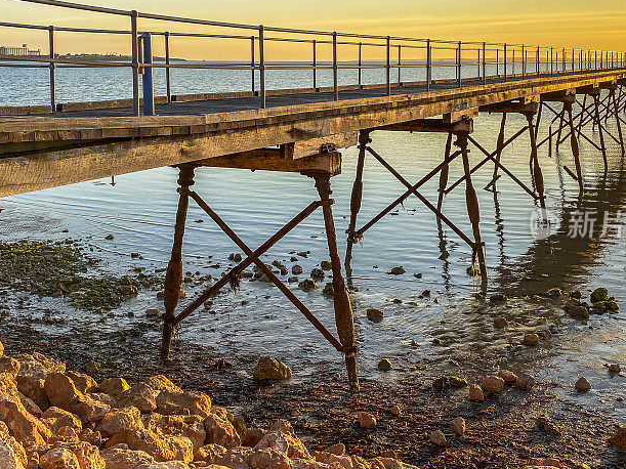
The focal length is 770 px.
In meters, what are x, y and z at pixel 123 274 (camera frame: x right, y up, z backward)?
(-3.07, -0.65, -12.67)

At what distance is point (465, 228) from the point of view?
15968 mm

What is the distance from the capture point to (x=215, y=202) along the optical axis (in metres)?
19.9

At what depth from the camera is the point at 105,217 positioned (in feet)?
59.7

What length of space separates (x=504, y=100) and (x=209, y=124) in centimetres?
1076

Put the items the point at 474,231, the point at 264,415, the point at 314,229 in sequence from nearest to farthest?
the point at 264,415, the point at 474,231, the point at 314,229

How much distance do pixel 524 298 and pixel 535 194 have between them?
9032mm

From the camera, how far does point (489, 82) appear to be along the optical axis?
62.2 feet

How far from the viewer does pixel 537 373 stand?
8375 mm

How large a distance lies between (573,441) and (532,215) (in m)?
11.2

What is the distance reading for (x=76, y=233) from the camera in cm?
1620

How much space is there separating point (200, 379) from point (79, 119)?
4.00 metres

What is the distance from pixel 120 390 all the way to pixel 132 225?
10820 mm

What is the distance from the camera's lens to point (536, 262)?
13433 millimetres

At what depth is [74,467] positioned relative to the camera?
442cm

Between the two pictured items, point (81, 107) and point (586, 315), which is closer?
point (81, 107)

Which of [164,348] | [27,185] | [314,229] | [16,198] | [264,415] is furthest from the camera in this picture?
[16,198]

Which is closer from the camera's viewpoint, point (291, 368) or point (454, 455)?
point (454, 455)

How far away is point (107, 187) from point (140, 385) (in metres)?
17.5

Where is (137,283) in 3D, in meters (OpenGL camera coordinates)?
(-2.69, -0.75, -12.00)

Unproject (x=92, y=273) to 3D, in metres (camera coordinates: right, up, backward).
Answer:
(-3.55, -0.63, -12.63)

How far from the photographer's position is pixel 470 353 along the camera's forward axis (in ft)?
29.6
